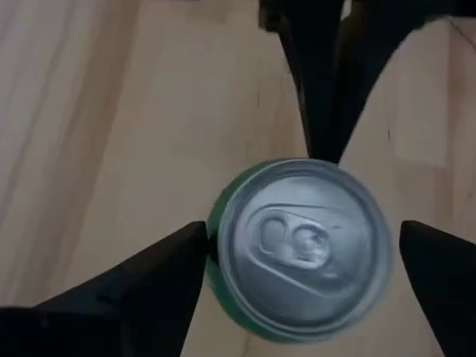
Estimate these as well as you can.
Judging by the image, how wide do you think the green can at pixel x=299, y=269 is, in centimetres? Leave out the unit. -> 5.7
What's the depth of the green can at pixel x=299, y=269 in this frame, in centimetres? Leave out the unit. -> 10.4
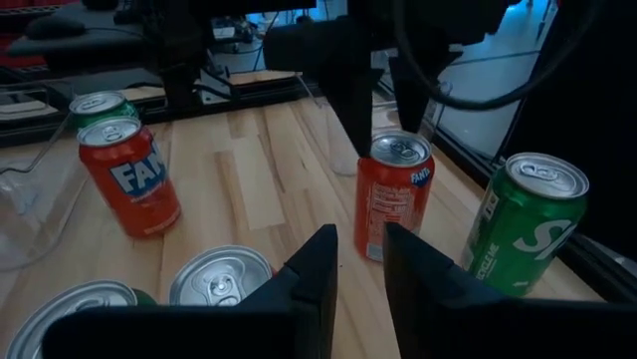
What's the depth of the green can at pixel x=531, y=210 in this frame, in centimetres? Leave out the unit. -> 22.5
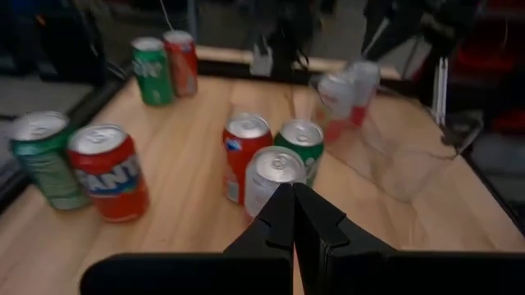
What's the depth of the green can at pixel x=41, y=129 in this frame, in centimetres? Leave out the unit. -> 28.7
